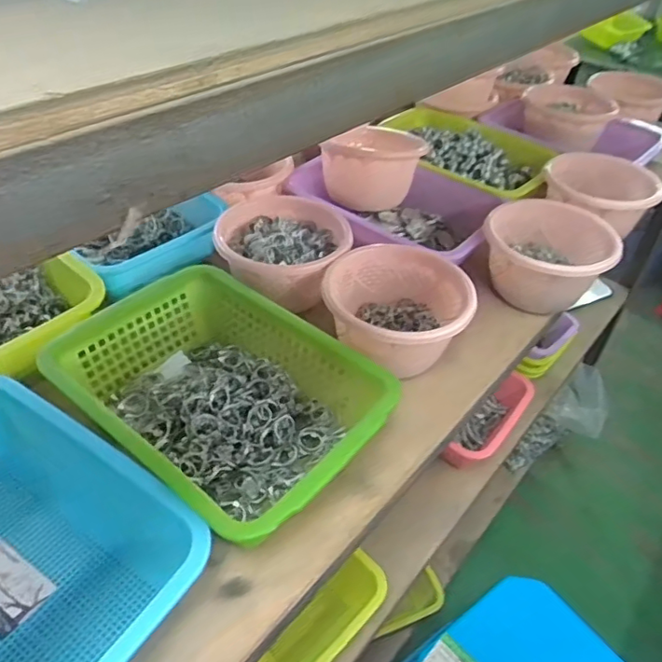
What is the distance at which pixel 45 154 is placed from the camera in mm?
127

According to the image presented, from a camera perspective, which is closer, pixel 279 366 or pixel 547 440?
pixel 279 366

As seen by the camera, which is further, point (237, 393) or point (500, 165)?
point (500, 165)

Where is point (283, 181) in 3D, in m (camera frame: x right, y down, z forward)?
(-0.061, -0.194, 0.737)

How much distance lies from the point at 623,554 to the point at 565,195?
1.288m

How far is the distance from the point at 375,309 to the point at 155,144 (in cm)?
49.1

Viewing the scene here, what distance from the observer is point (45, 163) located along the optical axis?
0.128 m

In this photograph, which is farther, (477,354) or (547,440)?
(547,440)

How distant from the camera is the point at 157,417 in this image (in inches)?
20.34

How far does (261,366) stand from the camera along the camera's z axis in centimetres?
55.6

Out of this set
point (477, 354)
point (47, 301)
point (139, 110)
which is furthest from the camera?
point (477, 354)

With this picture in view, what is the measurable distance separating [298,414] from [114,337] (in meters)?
0.186

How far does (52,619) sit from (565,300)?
57.0cm

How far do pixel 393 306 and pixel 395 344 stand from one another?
0.116 meters

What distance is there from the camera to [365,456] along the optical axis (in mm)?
496

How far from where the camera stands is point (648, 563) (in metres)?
1.583

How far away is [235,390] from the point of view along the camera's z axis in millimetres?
531

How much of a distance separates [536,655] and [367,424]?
26.16 inches

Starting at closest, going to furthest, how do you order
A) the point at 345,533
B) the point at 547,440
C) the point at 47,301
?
the point at 345,533 < the point at 47,301 < the point at 547,440

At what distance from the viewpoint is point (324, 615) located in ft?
2.528

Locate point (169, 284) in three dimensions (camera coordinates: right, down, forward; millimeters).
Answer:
(-159, -45, 561)

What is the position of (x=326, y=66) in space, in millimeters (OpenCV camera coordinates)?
(-1, -83, 180)

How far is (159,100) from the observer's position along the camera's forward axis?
142mm
